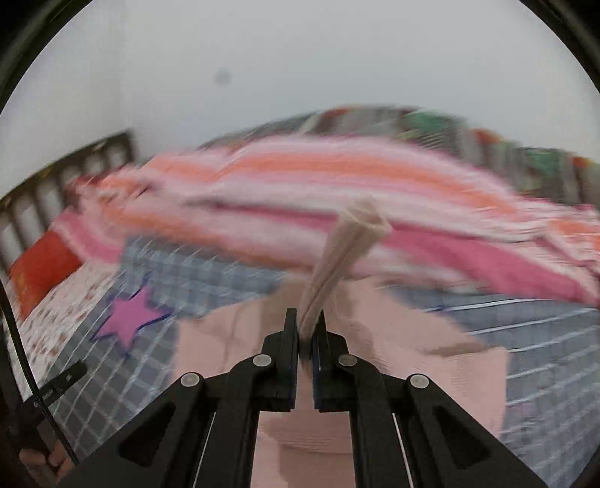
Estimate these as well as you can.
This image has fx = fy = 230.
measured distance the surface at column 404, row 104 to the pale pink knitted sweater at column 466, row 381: 0.484 m.
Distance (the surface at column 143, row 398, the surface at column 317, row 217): 0.344 m.
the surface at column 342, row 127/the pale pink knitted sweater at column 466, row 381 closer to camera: The pale pink knitted sweater at column 466, row 381.
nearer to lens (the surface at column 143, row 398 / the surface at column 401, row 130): The surface at column 143, row 398.
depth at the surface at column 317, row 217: 0.305 m.
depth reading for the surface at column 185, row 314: 0.332 m.
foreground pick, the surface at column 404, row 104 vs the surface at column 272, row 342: The surface at column 272, row 342.
